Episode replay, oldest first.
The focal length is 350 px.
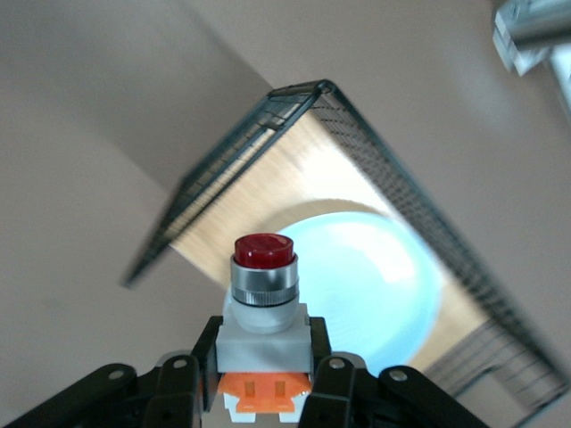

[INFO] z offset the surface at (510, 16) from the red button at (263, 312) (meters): 0.270
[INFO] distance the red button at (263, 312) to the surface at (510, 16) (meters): 0.467
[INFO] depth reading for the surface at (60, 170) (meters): 0.396
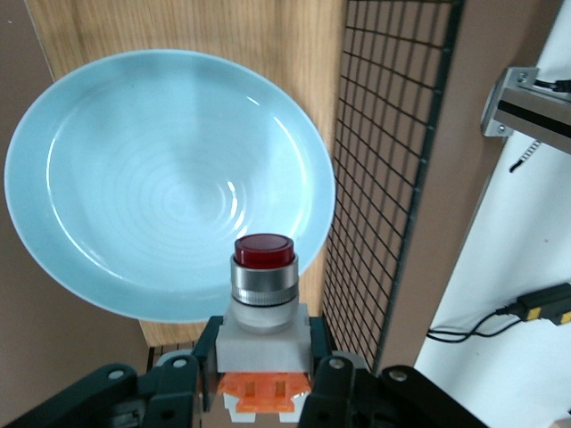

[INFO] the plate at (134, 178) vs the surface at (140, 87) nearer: surface at (140, 87)
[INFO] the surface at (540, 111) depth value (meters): 0.348
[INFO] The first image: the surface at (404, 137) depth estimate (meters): 0.440
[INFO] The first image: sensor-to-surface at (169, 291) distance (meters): 0.462
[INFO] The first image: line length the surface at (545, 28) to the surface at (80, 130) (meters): 0.510
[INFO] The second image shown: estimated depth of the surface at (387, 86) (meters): 0.163
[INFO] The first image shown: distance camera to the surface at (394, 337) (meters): 0.328
